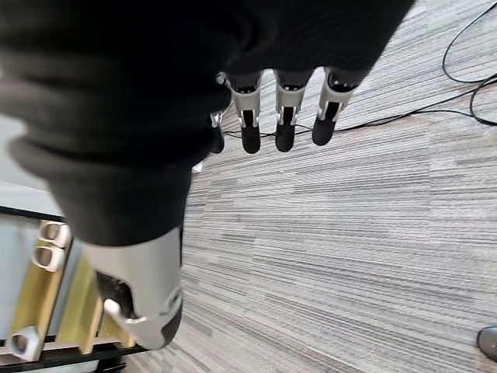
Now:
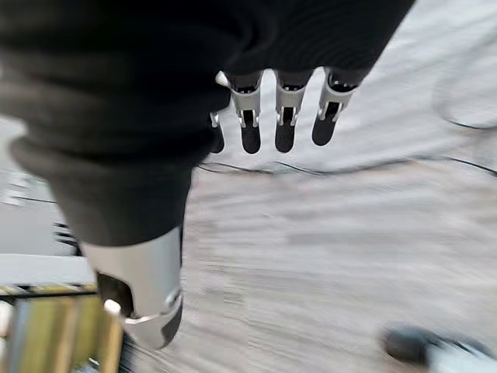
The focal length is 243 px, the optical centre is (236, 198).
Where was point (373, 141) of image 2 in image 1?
[379, 100]
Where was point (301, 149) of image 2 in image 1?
[315, 112]
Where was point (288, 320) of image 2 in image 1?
[289, 255]
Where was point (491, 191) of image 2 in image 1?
[475, 137]
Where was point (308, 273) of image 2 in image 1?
[310, 216]
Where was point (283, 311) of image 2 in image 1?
[285, 248]
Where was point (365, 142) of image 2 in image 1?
[371, 102]
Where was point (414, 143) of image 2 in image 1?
[413, 99]
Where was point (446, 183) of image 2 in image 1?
[436, 133]
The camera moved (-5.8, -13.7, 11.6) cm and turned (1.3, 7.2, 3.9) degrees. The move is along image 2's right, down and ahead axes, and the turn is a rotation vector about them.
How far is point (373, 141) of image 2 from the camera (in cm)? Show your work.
Match in image 1: (379, 100)
Lens distortion: small
Corrected for the turn = (379, 100) rotated by (-1.3, -7.2, -3.9) degrees = (333, 104)
Shift in x = 333 - 373 = -40 px
Pixels from centre = 333 - 236 = 97 px
Depth = (focal length * move right - pixels from centre * move ahead) / shift = (243 * (-5.8) - 97 * 11.6) / (-40) = (-1409.4 - 1125.2) / (-40) = -2534.6 / (-40) = 63.4 cm
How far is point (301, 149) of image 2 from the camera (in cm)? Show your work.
Match in image 1: (315, 112)
Lens distortion: small
Corrected for the turn = (315, 112) rotated by (-1.3, -7.2, -3.9) degrees = (276, 117)
Shift in y = 117 - 149 = -32 px
Pixels from centre = 117 - 198 = -81 px
Depth = (focal length * move down - pixels from centre * move ahead) / shift = (243 * (-13.7) - (-81) * 11.6) / (-32) = (-3329.1 - (-939.6)) / (-32) = -2389.5 / (-32) = 74.7 cm
